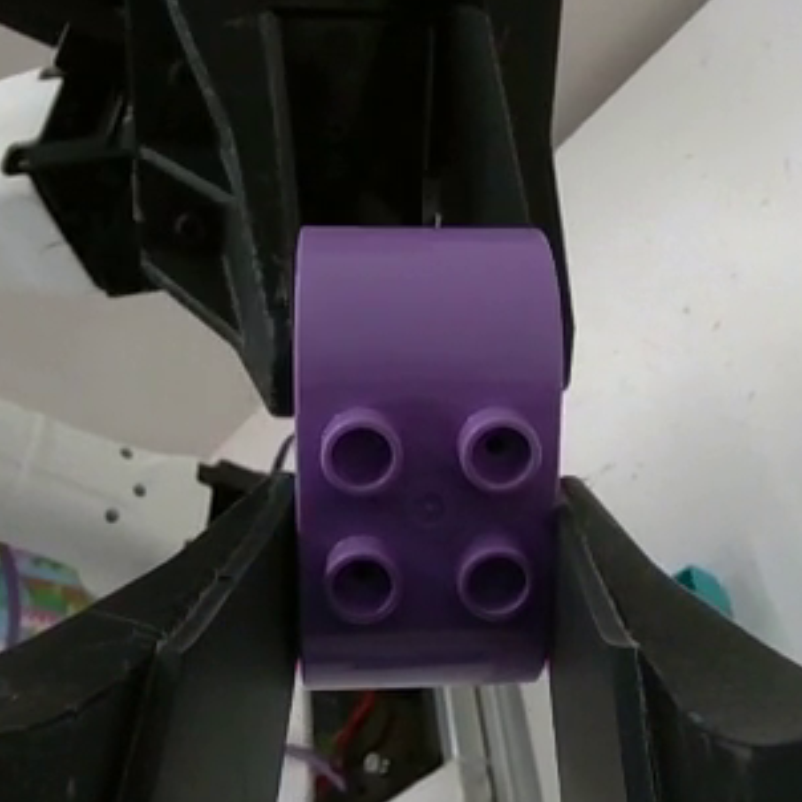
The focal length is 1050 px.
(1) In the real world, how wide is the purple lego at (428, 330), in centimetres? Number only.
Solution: 3.0
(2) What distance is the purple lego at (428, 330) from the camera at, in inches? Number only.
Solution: 4.9
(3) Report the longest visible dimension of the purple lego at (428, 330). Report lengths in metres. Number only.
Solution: 0.057
